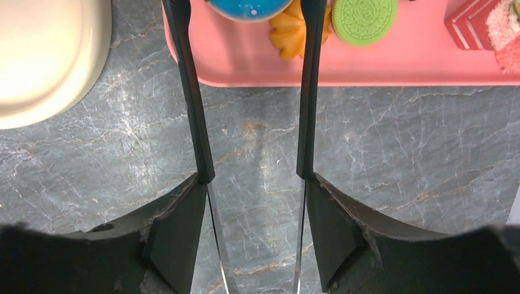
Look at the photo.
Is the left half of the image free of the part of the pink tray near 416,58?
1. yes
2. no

1

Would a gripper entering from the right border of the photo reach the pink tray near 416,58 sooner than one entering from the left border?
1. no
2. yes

2

